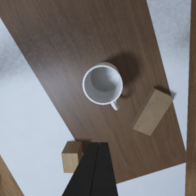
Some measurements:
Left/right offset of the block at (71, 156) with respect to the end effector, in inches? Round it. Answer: left by 4
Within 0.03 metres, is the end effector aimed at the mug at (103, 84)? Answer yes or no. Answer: yes
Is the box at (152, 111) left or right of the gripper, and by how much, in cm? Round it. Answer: right by 12
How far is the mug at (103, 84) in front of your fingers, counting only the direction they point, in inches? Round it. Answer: 11
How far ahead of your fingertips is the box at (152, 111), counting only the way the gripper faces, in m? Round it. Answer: 0.27
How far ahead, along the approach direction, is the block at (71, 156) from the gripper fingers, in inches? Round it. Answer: 9
